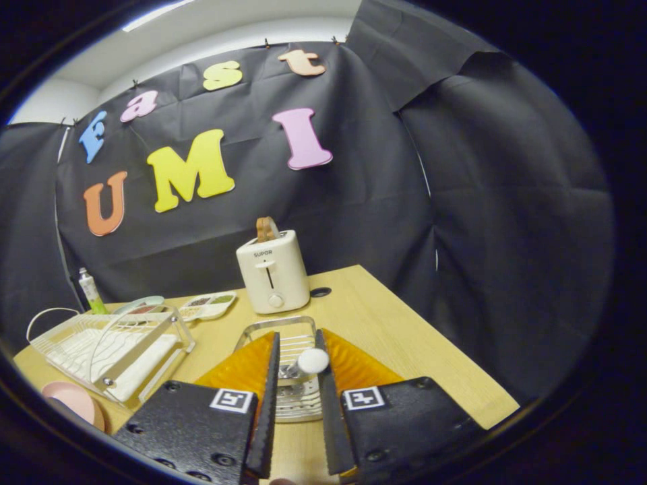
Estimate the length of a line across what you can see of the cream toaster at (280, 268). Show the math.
Real span ≈ 12.3 cm
Edges: (243, 279), (303, 262)
Apparent span = √((303 − 243)² + (279 − 262)²) = 62 px
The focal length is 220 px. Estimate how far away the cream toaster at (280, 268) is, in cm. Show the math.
Depth = focal length × real span / apparent span = 220 × 12.3 / 62 = 43.6 cm
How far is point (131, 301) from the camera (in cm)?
76.1
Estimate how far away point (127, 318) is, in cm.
33.4
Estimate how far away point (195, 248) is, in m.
0.758
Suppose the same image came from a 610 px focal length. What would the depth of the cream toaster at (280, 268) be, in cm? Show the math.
Depth = focal length × real span / apparent span = 610 × 12.3 / 62 = 121.0 cm
